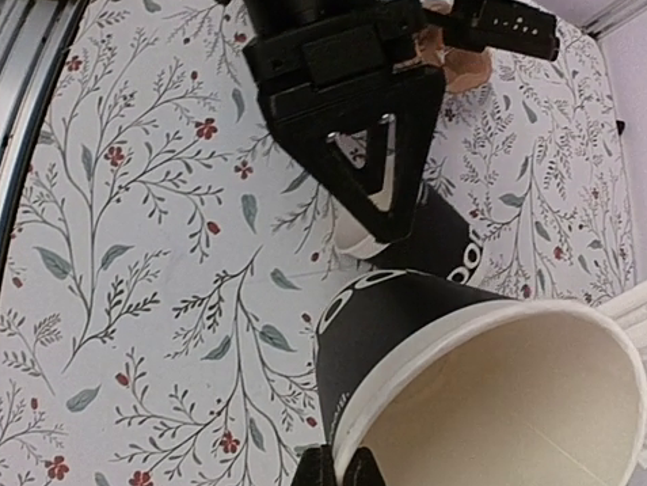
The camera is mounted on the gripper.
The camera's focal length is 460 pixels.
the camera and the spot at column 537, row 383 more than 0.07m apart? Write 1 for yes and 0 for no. 1
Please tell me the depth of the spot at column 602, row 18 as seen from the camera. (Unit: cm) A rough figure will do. around 63cm
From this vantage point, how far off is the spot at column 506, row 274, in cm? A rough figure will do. around 45cm
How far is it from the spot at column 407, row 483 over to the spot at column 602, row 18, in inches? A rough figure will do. around 32in
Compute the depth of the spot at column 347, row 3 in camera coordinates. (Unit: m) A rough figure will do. around 0.16m
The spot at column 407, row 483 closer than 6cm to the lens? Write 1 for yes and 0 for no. 0
